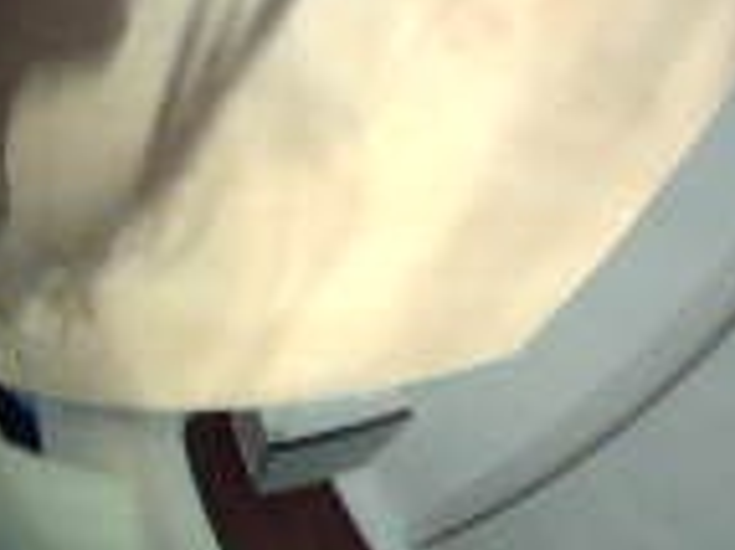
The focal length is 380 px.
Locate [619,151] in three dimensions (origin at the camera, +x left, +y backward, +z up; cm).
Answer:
(-14.2, -18.2, 6.3)

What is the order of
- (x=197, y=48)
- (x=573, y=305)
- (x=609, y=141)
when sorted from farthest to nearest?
(x=573, y=305) → (x=609, y=141) → (x=197, y=48)

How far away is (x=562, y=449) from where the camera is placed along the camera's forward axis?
0.844m

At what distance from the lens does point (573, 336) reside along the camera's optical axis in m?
0.794

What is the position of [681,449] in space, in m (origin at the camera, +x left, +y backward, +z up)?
(-0.551, -0.619, -0.413)

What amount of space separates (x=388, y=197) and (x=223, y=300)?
2.90 inches

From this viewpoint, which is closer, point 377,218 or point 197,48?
point 197,48

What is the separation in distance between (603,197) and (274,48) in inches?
8.63

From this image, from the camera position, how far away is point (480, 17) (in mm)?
92

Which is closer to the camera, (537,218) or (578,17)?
(578,17)

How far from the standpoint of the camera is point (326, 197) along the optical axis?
132mm

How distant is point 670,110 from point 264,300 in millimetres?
247

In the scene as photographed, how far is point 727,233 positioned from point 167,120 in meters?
0.793

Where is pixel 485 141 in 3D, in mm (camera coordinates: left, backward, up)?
(-43, -136, 49)

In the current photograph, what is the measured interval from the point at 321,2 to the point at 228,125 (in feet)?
0.133

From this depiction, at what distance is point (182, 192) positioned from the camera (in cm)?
11.3

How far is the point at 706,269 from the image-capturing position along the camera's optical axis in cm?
54.8

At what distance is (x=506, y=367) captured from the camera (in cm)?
94.9

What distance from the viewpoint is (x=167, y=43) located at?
78 millimetres

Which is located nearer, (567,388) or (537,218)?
(537,218)

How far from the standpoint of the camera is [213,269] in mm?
141

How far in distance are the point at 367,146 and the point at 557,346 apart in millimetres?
846

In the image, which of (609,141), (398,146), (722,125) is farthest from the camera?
(722,125)
